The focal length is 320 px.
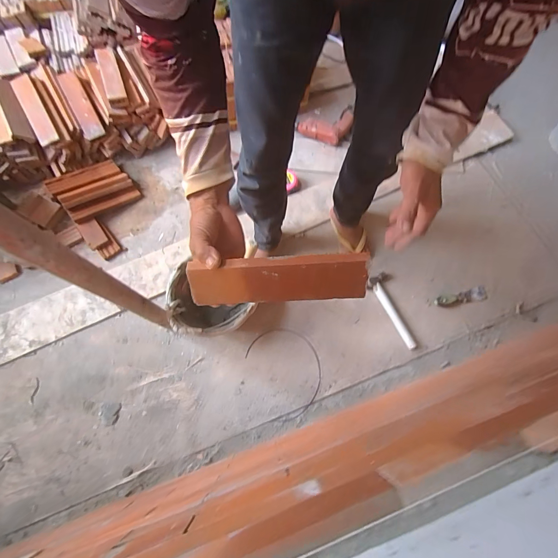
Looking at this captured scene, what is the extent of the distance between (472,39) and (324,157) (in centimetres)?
91.5

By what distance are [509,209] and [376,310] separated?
2.215 ft

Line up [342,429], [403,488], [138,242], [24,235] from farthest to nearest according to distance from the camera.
[138,242] > [342,429] > [24,235] > [403,488]

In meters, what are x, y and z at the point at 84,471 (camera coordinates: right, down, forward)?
(-0.510, 0.505, 0.834)

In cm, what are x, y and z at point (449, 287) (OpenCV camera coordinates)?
(56.3, 2.8, 105.0)

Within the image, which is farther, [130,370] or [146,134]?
[146,134]

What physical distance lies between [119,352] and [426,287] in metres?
1.00

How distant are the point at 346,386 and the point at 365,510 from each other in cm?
71.2

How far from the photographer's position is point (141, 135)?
113.7 centimetres

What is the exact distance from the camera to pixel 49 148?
1052 mm

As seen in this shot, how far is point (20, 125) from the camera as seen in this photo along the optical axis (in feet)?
3.30

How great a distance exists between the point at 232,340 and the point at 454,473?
0.77 metres

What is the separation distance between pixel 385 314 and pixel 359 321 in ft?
0.30

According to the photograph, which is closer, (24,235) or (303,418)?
(24,235)

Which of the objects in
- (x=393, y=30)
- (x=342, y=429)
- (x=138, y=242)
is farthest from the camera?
(x=138, y=242)

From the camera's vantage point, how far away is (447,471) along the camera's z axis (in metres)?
0.28

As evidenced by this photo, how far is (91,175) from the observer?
3.719ft

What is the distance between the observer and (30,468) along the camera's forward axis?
83.4 centimetres

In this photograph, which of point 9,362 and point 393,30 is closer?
point 393,30

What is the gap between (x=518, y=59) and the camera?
35.7cm

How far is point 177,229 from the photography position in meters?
1.12

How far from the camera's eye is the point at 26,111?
102.0 cm

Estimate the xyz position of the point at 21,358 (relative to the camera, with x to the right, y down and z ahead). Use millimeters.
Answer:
(-768, 237, 951)
